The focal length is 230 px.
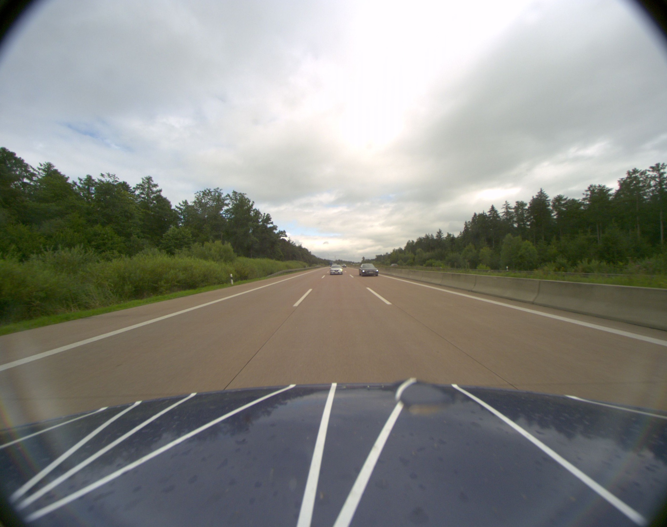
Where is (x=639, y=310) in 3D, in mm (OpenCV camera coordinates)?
(6698, 984, 5156)

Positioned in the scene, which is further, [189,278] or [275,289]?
[189,278]

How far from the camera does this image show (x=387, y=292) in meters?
12.8

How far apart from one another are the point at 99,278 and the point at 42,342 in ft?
43.8

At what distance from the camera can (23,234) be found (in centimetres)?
3255

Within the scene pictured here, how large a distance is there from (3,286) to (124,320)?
5.78 m

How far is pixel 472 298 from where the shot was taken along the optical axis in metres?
10.2

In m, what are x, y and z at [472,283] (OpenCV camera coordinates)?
(6.78, 0.88, 11.53)

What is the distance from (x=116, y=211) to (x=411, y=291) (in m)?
63.6

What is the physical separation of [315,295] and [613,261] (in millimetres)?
53865

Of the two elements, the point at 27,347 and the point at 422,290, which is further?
the point at 422,290

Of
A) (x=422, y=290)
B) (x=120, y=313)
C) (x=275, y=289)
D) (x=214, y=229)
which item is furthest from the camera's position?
(x=214, y=229)

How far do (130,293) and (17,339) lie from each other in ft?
34.9

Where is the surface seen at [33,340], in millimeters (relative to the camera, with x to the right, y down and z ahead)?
(-7536, 1862, 5865)

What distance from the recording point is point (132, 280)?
15.3 meters

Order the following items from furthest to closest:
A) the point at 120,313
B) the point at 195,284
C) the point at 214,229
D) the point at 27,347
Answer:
the point at 214,229
the point at 195,284
the point at 120,313
the point at 27,347

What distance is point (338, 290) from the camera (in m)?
14.7

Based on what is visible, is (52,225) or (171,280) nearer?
(171,280)

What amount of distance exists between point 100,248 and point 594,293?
59.2 metres

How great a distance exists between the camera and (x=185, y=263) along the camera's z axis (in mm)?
22177

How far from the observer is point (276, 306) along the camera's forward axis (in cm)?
965

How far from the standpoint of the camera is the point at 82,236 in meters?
39.3

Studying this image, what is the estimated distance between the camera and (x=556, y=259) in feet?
147
